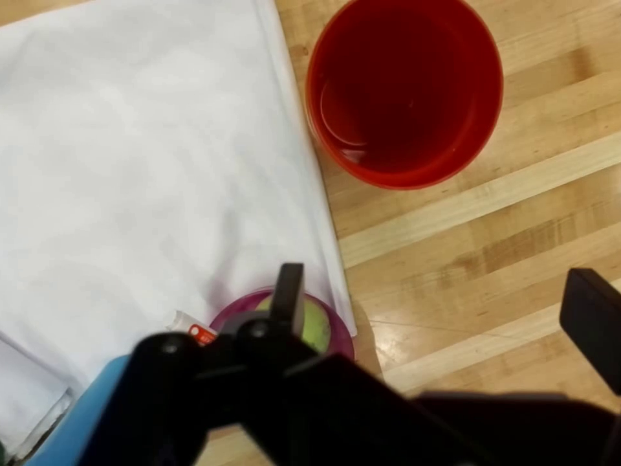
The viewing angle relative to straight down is 12 deg.
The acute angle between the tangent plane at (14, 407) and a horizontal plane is 16 deg.
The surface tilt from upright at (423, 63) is 4 deg.
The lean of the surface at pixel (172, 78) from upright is 89 deg.
